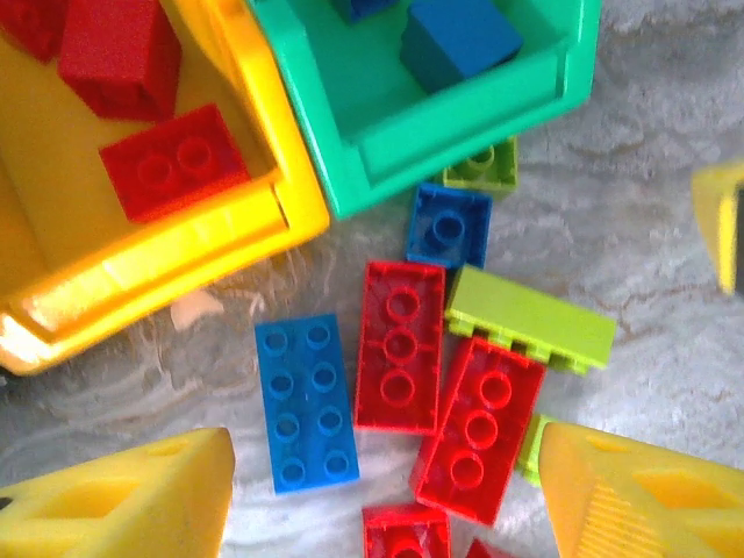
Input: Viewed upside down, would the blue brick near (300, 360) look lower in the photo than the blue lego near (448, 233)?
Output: No.
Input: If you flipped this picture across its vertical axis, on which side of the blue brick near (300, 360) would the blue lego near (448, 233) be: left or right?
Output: Left.
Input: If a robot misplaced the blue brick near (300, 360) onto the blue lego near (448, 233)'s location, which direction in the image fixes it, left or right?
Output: Left.
